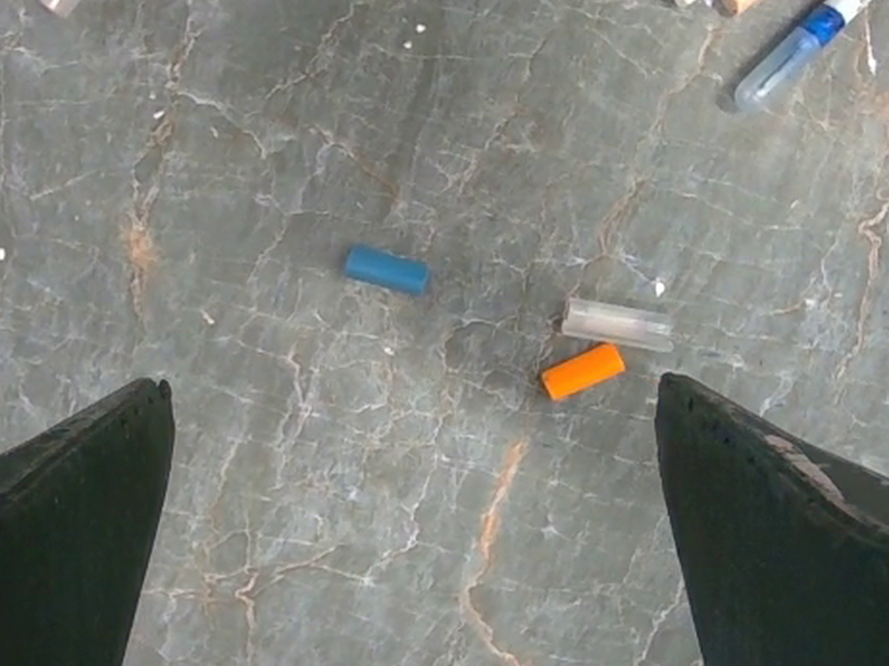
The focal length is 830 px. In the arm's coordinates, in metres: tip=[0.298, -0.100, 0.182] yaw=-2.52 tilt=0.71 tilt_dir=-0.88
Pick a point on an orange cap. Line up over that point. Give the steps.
Orange cap: at (591, 368)
Spot straight below the gripper: (440, 258)
Offset right in the picture ≈ 0.058 m
Offset up in the picture ≈ -0.043 m
Picture right, in the arm's axes = (cos(yaw), sin(yaw)) = (cos(-2.52), sin(-2.52)) = (-0.813, -0.582)
Picture up, in the arm's axes = (-sin(yaw), cos(yaw)) = (0.582, -0.813)
Move = offset right × picture right + offset up × picture up = 0.058 × (-0.813, -0.582) + (-0.043) × (0.582, -0.813) = (-0.072, 0.001) m
New position = tip + move = (0.298, -0.100) + (-0.072, 0.001) = (0.226, -0.099) m
Distance to move = √((-0.072)² + 0.001²) = 0.072 m
Lined up already (within 0.02 m)? 0.072 ≥ 0.02, so no
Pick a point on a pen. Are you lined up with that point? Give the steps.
Pen: at (784, 74)
Spot straight below the gripper: (440, 258)
Offset right in the picture ≈ 0.121 m
Offset up in the picture ≈ 0.066 m
Picture right, in the arm's axes = (cos(yaw), sin(yaw)) = (cos(-2.52), sin(-2.52)) = (-0.813, -0.582)
Picture up, in the arm's axes = (-sin(yaw), cos(yaw)) = (0.582, -0.813)
Move = offset right × picture right + offset up × picture up = 0.121 × (-0.813, -0.582) + 0.066 × (0.582, -0.813) = (-0.060, -0.124) m
New position = tip + move = (0.298, -0.100) + (-0.060, -0.124) = (0.238, -0.224) m
Distance to move = √((-0.060)² + (-0.124)²) = 0.138 m
Lined up (within 0.02 m)? 0.138 ≥ 0.02, so no
